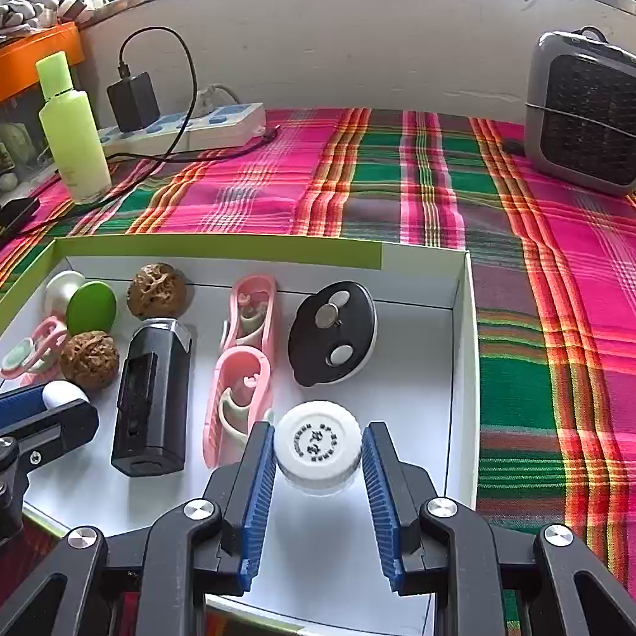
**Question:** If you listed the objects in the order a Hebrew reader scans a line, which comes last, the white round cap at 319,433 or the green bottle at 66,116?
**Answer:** the green bottle

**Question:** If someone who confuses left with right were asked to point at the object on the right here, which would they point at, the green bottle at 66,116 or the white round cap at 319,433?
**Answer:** the green bottle

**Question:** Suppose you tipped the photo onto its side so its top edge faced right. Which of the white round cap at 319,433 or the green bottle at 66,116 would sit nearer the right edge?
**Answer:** the green bottle

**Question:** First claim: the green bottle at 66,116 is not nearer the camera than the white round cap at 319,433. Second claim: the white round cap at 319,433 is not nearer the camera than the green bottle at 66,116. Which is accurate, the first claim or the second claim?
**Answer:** the first claim

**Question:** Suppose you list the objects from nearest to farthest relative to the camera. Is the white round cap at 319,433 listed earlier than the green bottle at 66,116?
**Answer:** yes

